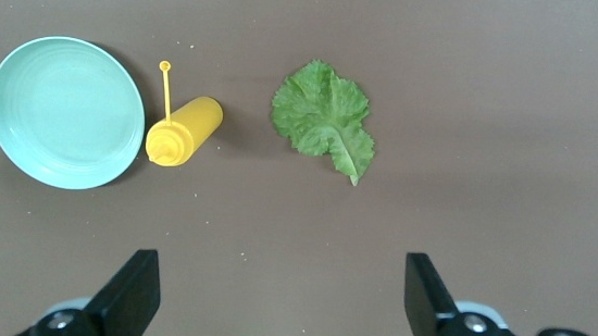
width (the lettuce) - 144 millimeters.
farther from camera (the mint-green plate vs the yellow squeeze bottle) - The mint-green plate.
depth to the lettuce - 542 millimeters.
